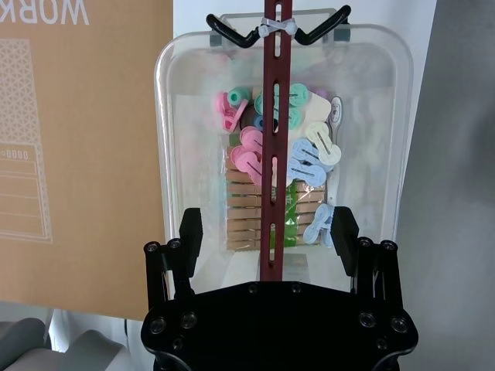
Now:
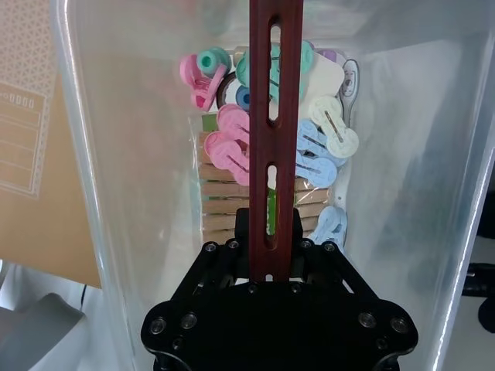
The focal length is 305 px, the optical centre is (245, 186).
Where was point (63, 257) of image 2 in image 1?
[88, 294]
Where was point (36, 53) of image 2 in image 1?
[18, 107]
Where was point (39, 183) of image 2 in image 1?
[50, 227]
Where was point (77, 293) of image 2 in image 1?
[120, 328]
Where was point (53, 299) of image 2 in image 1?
[91, 335]
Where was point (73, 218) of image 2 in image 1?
[86, 254]
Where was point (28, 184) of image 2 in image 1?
[41, 230]
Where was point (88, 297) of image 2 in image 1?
[130, 330]
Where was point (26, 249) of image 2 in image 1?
[55, 292]
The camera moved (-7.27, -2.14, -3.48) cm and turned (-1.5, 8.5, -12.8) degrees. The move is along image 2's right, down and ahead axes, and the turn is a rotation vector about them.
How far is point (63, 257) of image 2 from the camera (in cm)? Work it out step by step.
In image 1: (88, 294)
Lens distortion: small
With the camera's turn undone = (88, 294) rotated by (1.5, -8.5, 12.8) degrees = (5, 249)
Parallax in x = 5 - 63 = -58 px
Pixels from centre = 5 - 245 = -240 px
Depth = (focal length × move right - pixels from centre × move ahead) / parallax = (305 × (-7.27) - (-240) × (-3.48)) / (-58) = (-2217.35 - 835.2) / (-58) = -3052.55 / (-58) = 52.6 cm
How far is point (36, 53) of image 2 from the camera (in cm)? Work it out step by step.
In image 1: (18, 107)
Lens distortion: small
With the camera's turn undone = (18, 107) rotated by (1.5, -8.5, 12.8) degrees = (-35, 26)
Parallax in x = -35 - 36 = -71 px
Pixels from centre = -35 - 245 = -280 px
Depth = (focal length × move right - pixels from centre × move ahead) / parallax = (305 × (-7.27) - (-280) × (-3.48)) / (-71) = (-2217.35 - 974.4) / (-71) = -3191.75 / (-71) = 45.0 cm
